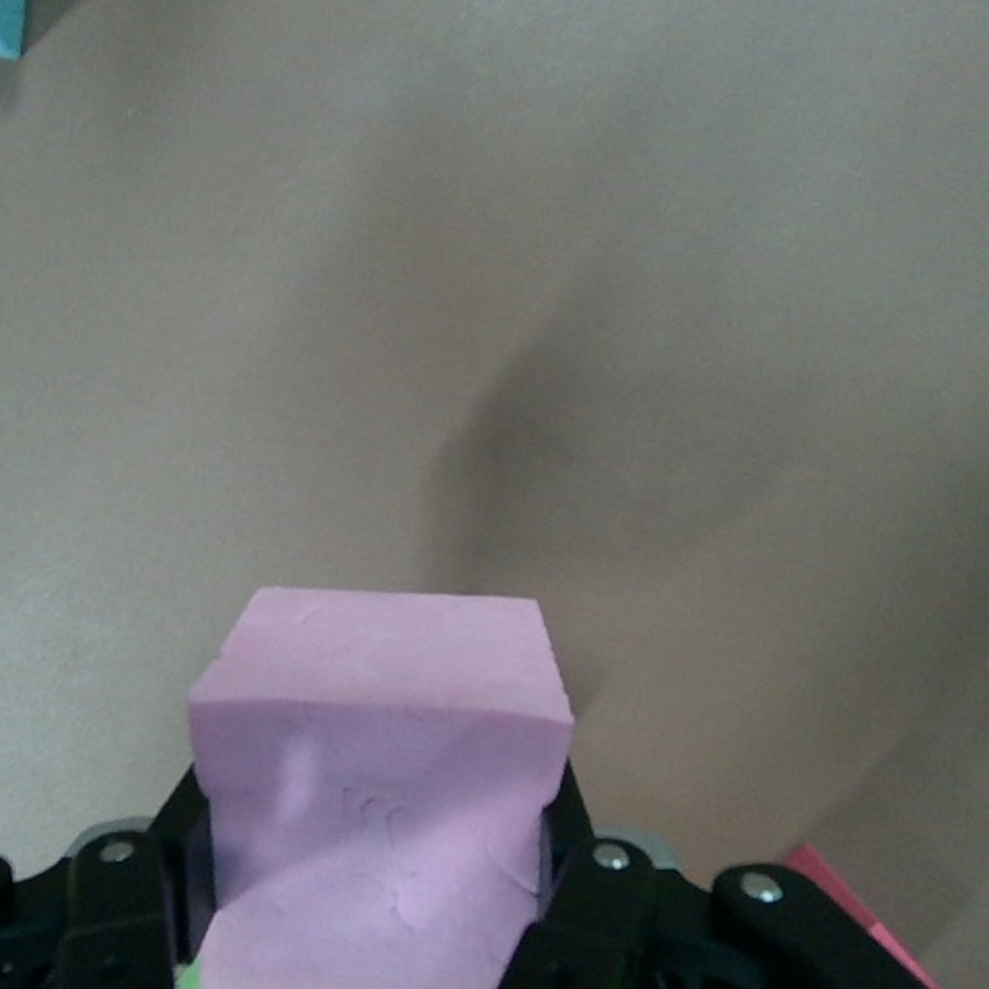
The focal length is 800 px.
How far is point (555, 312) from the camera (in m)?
0.263
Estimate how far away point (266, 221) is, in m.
0.255
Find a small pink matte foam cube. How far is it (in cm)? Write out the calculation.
Location: (380, 736)
Endpoints: (202, 789), (557, 789)
Size in the image = 557 - 202 = 355 px
Physical size: about 5.9 cm
Distance from the camera = focal length * physical size / size in the image = 800 * 5.9 / 355 = 13.3 cm
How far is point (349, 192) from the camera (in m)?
0.255
